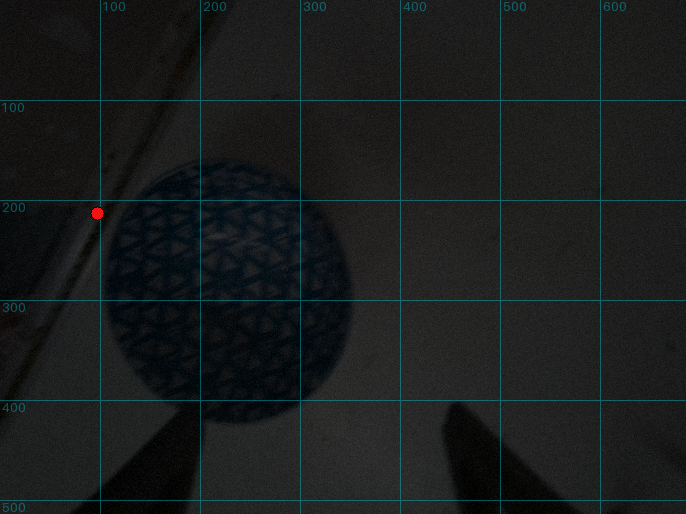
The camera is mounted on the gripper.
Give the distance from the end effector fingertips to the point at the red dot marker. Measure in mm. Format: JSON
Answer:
{"result_mm": 255}
